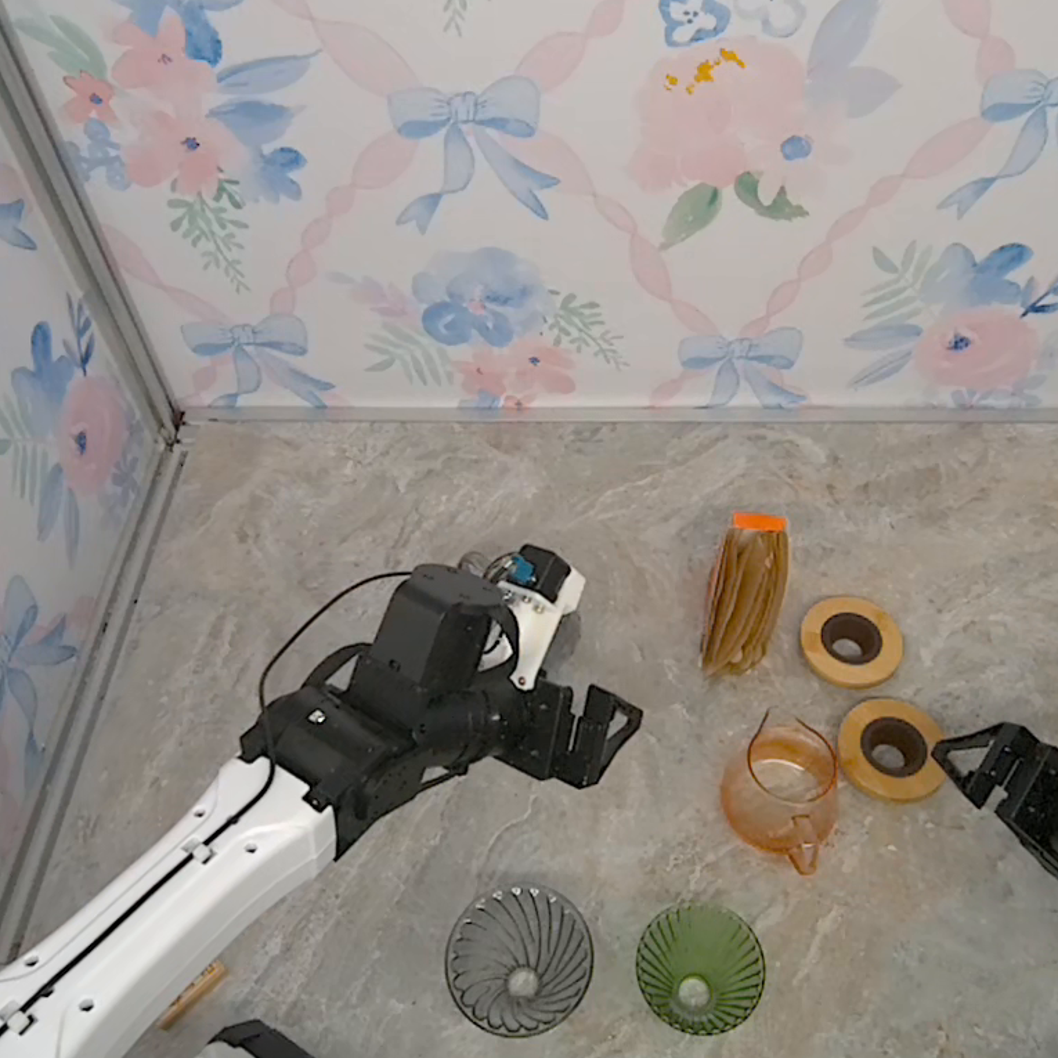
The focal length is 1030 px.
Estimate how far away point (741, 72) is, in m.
0.967
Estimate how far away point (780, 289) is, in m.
1.158
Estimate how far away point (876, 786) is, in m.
0.921
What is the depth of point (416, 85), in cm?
98.0
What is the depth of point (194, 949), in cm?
47.5
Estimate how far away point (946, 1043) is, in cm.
81.0
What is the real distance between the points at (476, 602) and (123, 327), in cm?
75.5
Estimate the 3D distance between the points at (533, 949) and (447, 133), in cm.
75.3
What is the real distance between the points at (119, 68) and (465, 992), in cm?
86.2
